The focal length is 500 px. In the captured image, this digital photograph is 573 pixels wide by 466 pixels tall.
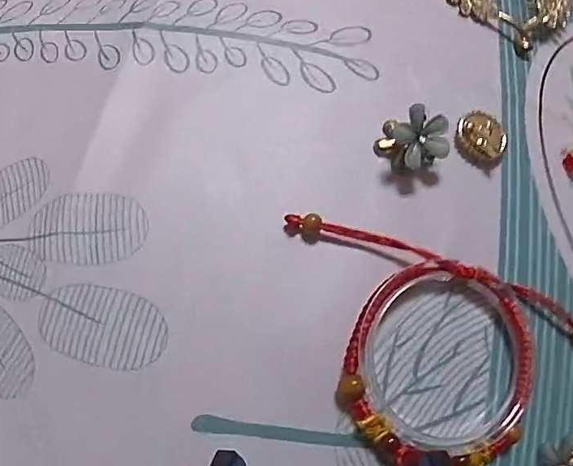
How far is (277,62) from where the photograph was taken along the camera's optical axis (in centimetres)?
17.1

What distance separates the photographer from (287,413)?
0.131 m

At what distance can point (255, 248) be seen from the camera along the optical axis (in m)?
0.146

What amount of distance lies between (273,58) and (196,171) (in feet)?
0.171

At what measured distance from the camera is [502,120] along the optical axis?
0.174m

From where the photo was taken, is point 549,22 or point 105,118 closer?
point 105,118

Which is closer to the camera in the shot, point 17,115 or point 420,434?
point 420,434

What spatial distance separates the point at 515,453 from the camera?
0.132 metres

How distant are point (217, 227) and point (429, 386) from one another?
0.078m

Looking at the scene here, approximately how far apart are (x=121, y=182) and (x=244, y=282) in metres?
0.051

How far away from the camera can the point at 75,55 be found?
16.6 centimetres

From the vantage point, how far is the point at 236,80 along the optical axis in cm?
16.7

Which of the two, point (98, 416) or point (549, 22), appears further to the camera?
point (549, 22)

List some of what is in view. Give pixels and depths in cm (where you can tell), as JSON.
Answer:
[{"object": "patterned cloth", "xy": [62, 182], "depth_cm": 14.8}, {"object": "red cord bracelet", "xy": [441, 369]}, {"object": "gold button", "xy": [480, 138], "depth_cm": 16.4}]

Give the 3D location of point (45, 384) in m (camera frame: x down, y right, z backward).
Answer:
(0.040, -0.070, -0.127)

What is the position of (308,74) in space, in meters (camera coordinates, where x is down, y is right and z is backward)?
(-0.056, 0.007, -0.170)

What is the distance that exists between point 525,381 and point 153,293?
11.6 cm

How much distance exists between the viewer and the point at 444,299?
147 mm
